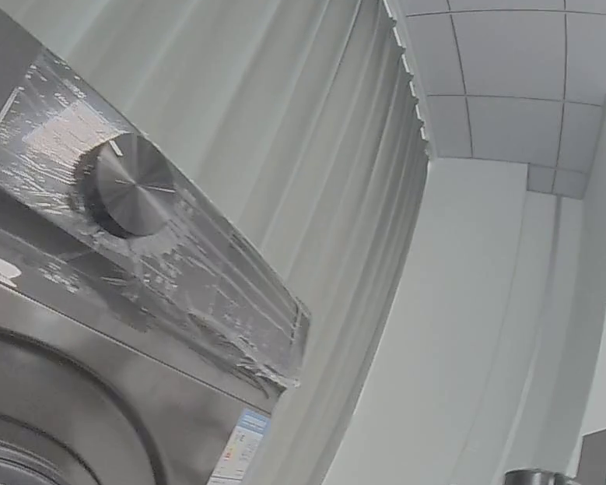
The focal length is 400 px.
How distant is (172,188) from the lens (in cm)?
23.4

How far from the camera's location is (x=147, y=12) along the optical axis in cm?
83.2

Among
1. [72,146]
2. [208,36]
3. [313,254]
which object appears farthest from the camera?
[313,254]

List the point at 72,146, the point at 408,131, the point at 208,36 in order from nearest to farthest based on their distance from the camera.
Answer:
the point at 72,146 < the point at 208,36 < the point at 408,131

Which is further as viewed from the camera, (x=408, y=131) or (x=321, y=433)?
(x=408, y=131)

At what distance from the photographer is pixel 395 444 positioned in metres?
2.387

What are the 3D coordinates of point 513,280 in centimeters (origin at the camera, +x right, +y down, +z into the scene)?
(143.0, 20.3, 276.6)

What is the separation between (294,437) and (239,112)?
1432mm

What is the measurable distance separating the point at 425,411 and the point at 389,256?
0.971 m

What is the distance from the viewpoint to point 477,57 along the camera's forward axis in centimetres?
239.1

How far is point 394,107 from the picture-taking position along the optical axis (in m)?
2.430

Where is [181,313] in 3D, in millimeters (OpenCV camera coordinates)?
(-80, 47, 262)

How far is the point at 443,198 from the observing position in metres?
3.153

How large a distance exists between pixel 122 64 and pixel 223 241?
27.00 inches

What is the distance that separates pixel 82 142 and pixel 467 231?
10.103 feet

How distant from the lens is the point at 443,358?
2.606m

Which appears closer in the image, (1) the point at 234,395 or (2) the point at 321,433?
(1) the point at 234,395

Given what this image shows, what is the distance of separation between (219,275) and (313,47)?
4.732 ft

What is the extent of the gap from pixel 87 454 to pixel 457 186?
3.285 metres

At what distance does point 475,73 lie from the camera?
2503mm

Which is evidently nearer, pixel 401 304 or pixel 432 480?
pixel 432 480

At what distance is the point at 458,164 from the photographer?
10.701 ft

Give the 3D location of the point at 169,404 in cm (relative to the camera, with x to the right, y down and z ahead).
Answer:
(-9.2, 11.8, 26.9)
